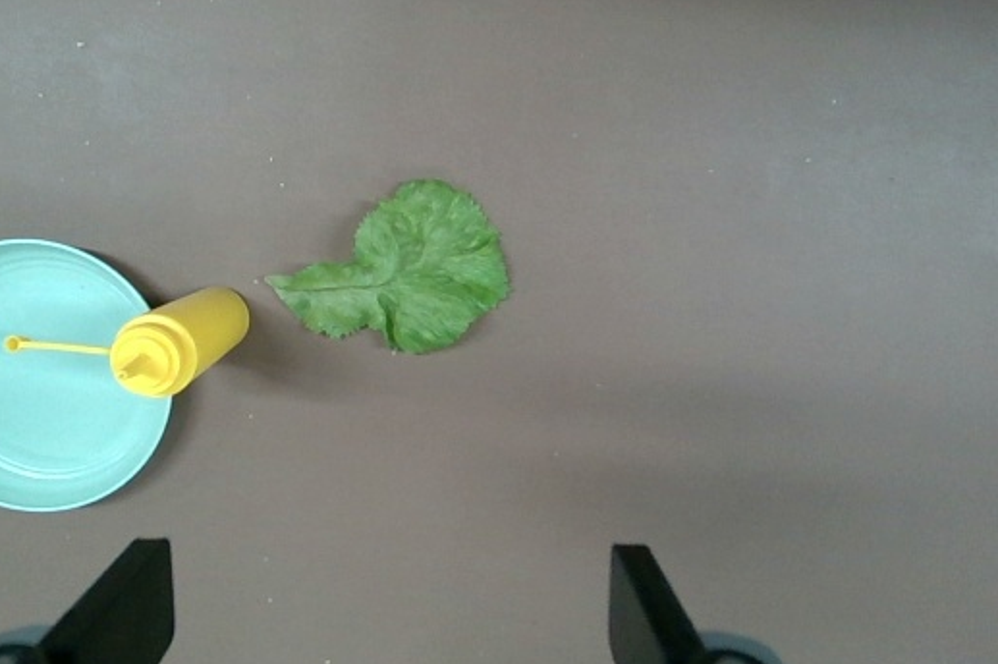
How far does the arm still need to advance before the fingertips are even with the green lettuce leaf?
A) 27.4 in
B) 15.2 in
-> B
How far in front of the tool tip does the yellow squeeze bottle sit along the gripper's pointing direction, ignoring sideways offset?
A) 5.7 in
B) 18.2 in
C) 32.5 in
D) 10.2 in
-> D
how far sideways is the yellow squeeze bottle from the tool tip
A) 5.6 in to the right
B) 5.6 in to the left
-> B
Check whether the end effector's approach axis comes within 0.5 in of the green lettuce leaf.
A) Yes
B) No
-> B
